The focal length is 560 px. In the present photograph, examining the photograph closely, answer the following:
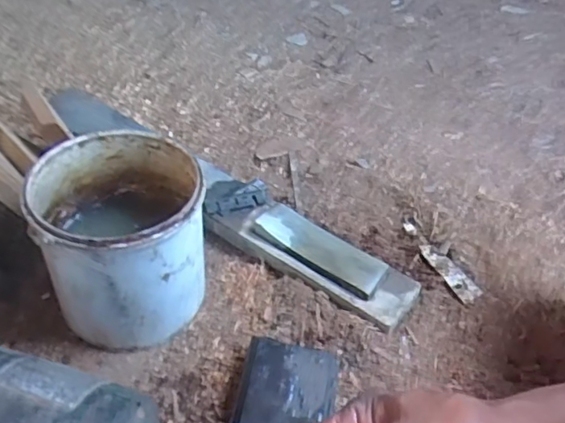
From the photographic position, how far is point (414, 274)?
731 millimetres

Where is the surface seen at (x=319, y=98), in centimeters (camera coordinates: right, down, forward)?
(6.8, -20.6, 102.7)

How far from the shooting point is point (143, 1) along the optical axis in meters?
1.280

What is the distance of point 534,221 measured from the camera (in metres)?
0.786

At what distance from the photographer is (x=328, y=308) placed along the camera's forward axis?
668 millimetres

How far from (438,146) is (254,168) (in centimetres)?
30.2

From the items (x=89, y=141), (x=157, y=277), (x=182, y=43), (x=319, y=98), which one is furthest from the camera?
(x=182, y=43)

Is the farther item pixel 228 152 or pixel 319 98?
pixel 319 98

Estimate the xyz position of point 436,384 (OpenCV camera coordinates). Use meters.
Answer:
(0.169, 0.191, 0.619)

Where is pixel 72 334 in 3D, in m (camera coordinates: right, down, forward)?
(-0.241, 0.142, 0.646)

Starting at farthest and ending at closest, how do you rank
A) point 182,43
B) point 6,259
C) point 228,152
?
point 182,43
point 228,152
point 6,259

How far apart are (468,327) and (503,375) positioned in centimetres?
7.0

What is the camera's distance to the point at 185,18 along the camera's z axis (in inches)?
49.15

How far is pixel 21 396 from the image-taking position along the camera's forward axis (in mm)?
403

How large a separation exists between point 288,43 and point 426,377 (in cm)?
77.9

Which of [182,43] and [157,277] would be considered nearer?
[157,277]

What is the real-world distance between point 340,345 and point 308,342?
37 millimetres

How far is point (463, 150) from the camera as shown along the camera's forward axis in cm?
90.3

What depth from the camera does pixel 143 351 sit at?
64.3 centimetres

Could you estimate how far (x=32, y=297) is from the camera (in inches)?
27.08

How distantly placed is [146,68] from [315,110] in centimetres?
34.3

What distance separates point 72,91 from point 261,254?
0.495 metres

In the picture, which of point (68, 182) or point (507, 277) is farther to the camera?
point (507, 277)
